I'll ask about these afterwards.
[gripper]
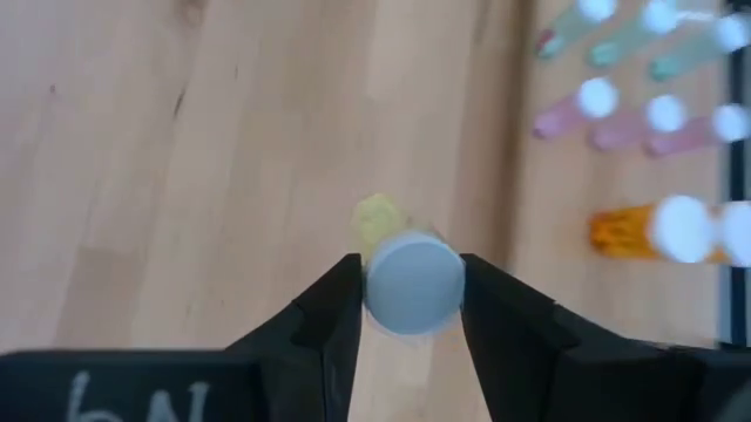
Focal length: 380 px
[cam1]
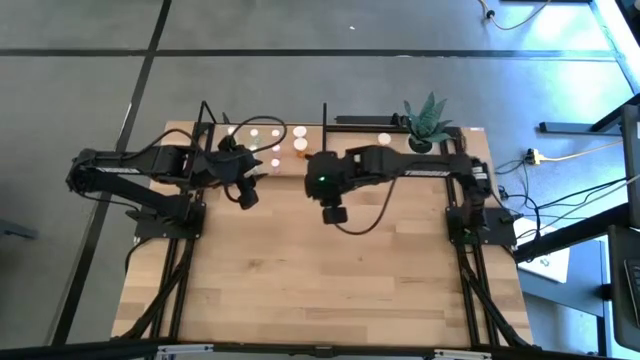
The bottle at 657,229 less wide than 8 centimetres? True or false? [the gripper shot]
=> true
